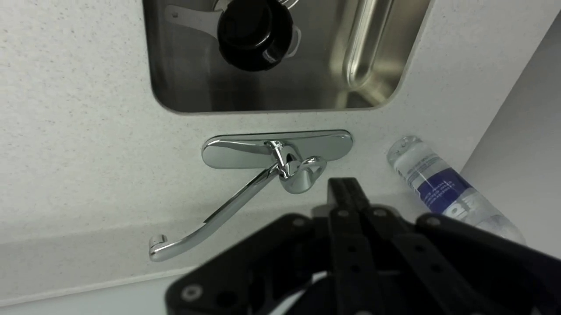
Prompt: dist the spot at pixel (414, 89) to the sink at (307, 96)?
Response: 19.7 cm.

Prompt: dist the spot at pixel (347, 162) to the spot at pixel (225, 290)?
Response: 52.9 cm.

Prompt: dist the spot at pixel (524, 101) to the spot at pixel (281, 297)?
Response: 75.2 cm.

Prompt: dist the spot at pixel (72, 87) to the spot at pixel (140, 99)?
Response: 7.3 cm.

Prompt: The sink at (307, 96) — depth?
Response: 63.3 cm.

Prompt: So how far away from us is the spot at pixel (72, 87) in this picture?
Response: 37.8 cm.

